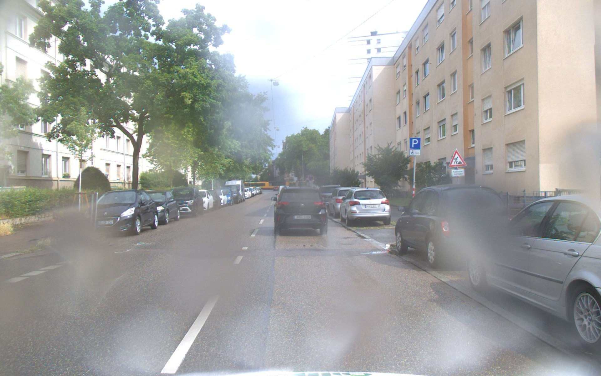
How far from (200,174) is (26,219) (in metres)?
41.3

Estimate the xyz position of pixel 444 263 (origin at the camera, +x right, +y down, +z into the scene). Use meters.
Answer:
(2.58, 1.39, 9.35)

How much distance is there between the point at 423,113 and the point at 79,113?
91.6ft

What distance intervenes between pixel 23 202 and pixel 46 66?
54.3ft

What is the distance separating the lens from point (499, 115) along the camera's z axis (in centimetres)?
2675

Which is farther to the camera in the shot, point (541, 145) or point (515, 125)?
point (515, 125)

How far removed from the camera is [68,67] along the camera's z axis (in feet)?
110

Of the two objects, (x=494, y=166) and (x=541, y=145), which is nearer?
(x=541, y=145)

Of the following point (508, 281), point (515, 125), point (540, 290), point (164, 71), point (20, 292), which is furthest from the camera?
point (164, 71)

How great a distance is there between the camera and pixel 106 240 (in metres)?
15.3

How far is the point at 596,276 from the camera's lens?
461cm

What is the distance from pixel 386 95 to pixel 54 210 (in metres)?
43.3

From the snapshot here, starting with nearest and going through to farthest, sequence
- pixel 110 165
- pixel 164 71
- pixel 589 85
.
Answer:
pixel 589 85, pixel 164 71, pixel 110 165

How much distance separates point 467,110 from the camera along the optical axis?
3294 centimetres

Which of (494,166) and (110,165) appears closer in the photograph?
(494,166)

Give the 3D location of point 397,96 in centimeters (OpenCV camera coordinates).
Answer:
(1059, -972, 5851)

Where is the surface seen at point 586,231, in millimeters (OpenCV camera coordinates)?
(3025, 473, 5441)

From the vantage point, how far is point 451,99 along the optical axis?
1401 inches

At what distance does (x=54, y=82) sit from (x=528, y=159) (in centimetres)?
2947

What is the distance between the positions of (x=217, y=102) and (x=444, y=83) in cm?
1790

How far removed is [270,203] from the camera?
1575 cm

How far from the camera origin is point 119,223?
16.0m

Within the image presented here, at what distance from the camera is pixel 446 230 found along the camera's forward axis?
904 centimetres
